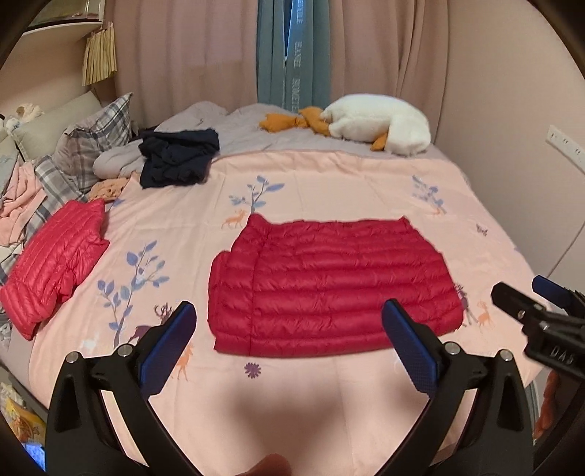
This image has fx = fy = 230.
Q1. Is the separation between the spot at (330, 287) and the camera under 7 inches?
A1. Nope

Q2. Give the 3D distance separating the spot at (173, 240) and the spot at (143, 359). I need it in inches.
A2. About 20.3 inches

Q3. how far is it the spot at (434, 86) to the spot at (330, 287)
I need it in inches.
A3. About 66.1 inches

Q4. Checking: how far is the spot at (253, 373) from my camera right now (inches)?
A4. About 11.6 inches

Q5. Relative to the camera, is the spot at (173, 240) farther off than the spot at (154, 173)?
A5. Nope

